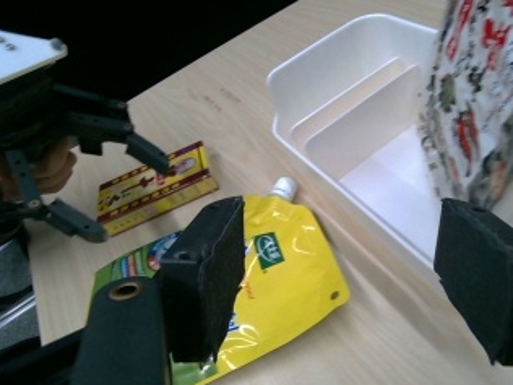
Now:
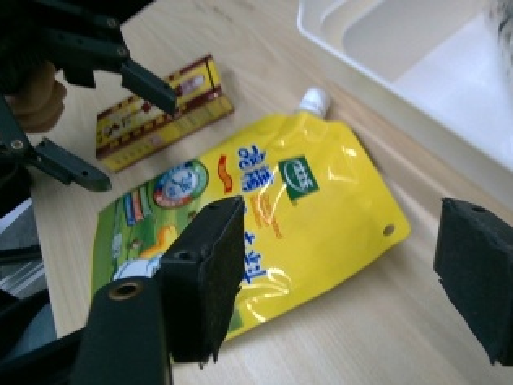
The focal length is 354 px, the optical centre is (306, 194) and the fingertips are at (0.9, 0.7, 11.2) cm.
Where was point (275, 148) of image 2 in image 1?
[251, 224]
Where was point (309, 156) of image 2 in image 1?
[277, 233]
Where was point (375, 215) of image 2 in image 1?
[326, 282]
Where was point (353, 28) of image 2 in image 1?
[313, 140]
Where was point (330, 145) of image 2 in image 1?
[294, 224]
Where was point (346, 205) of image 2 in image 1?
[304, 274]
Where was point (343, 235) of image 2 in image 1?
[301, 298]
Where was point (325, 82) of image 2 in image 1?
[294, 170]
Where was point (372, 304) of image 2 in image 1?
[322, 355]
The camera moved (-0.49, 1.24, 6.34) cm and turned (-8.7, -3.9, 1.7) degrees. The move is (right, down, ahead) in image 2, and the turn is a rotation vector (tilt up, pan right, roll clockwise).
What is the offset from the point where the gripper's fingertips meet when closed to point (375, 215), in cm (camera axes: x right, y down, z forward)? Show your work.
In image 1: (326, 282)
Lens distortion: small
With the camera's turn undone = (326, 282) rotated by (8.7, 3.9, -1.7) degrees = (351, 226)
Parallax in x = 351 − 375 = -24 px
Pixels from centre = 351 − 306 = 45 px
Depth = (focal length × move right − pixels from centre × move ahead) ÷ parallax = (354 × (-0.49) − 45 × 6.34) ÷ (-24) = (-173.46 − 285.3) ÷ (-24) = -458.76 ÷ (-24) = 19.1 cm
Right of the camera = (x − centre x) × depth ÷ focal length = (375 − 306) × 19.1 ÷ 354 = 3.7 cm
Down from the camera = (y − centre y) × depth ÷ focal length = (215 − 194) × 19.1 ÷ 354 = 1.1 cm
From the fingertips = (right, down, depth) − fingertips = (3.7, 1.1, 19.1) − (0.9, 0.7, 11.2) = (2.8, 0.4, 7.9) cm
Would closing now pinch that exact spot? no
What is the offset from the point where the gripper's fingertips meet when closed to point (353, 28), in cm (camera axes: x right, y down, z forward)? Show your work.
In image 1: (313, 140)
Lens distortion: small
With the camera's turn undone = (313, 140) rotated by (8.7, 3.9, -1.7) degrees = (335, 82)
Parallax in y = 82 − 28 = 54 px
Pixels from centre = 82 − 194 = -112 px
Depth = (focal length × move down − pixels from centre × move ahead) ÷ parallax = (354 × 1.24 − (-112) × 6.34) ÷ 54 = (438.96 − (-710.08)) ÷ 54 = 1149.04 ÷ 54 = 21.3 cm
Right of the camera = (x − centre x) × depth ÷ focal length = (353 − 306) × 21.3 ÷ 354 = 2.8 cm
Down from the camera = (y − centre y) × depth ÷ focal length = (28 − 194) × 21.3 ÷ 354 = -10.0 cm
From the fingertips = (right, down, depth) − fingertips = (2.8, -10.0, 21.3) − (0.9, 0.7, 11.2) = (1.9, -10.7, 10.1) cm
Would closing now pinch that exact spot? no
